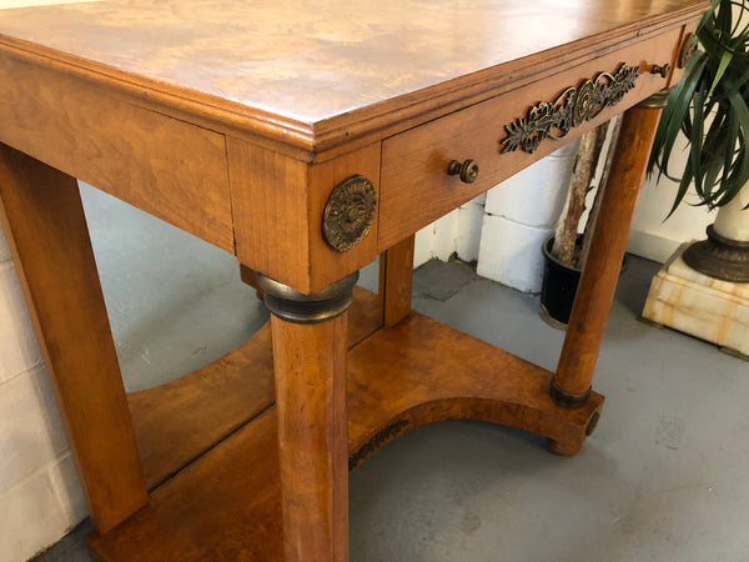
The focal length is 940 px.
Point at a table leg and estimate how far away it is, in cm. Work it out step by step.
Pixel: (603, 259)
Opposite edges: (556, 448), (646, 101)
Span in pixels = sqrt((646 - 556)^2 + (448 - 101)^2) = 358 px
True span ≈ 66.8 cm
Distance from the camera = focal length * true span / span in pixels = 940 * 66.8 / 358 = 175.4 cm
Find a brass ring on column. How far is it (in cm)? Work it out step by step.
Pixel: (307, 302)
Opposite edges: (265, 300), (352, 299)
Span in pixels = sqrt((352 - 265)^2 + (300 - 299)^2) = 87 px
True span ≈ 9.1 cm
Distance from the camera = focal length * true span / span in pixels = 940 * 9.1 / 87 = 98.3 cm
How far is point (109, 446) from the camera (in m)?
1.514
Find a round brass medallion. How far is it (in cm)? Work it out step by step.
Pixel: (348, 214)
Opposite edges: (336, 249), (363, 176)
Span in pixels = sqrt((363 - 336)^2 + (249 - 176)^2) = 78 px
True span ≈ 7.6 cm
Distance from the camera = focal length * true span / span in pixels = 940 * 7.6 / 78 = 91.6 cm
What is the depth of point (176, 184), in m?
0.998
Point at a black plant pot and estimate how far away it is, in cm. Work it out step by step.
Pixel: (559, 286)
Opposite edges: (552, 325), (579, 235)
Span in pixels = sqrt((579 - 552)^2 + (325 - 235)^2) = 94 px
True span ≈ 23.9 cm
Distance from the camera = focal length * true span / span in pixels = 940 * 23.9 / 94 = 239.0 cm
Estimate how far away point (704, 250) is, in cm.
238.2
